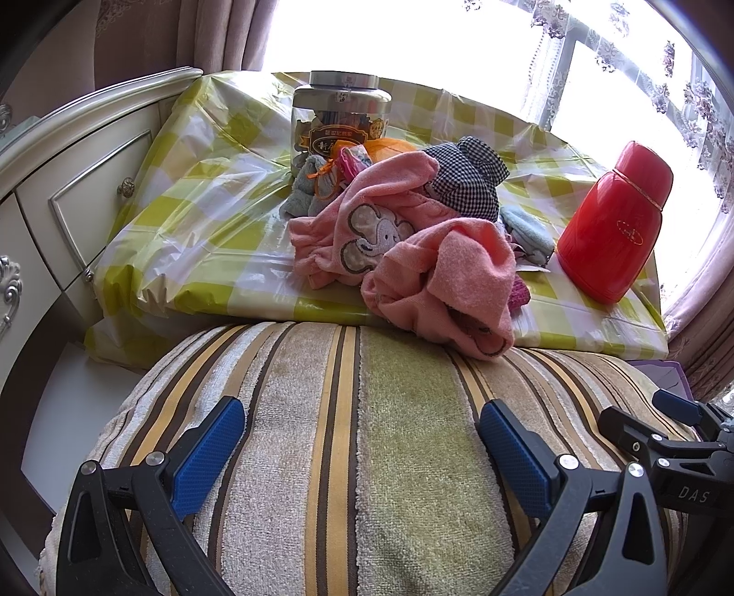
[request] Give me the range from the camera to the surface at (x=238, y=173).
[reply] Around 34.2cm.
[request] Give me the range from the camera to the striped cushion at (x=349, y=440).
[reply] Around 10.3cm.
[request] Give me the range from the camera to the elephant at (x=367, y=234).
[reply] Around 20.3cm.
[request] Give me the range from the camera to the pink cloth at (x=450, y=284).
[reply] Around 14.3cm.
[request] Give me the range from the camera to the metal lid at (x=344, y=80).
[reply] Around 25.5cm.
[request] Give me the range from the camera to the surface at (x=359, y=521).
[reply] Around 7.3cm.
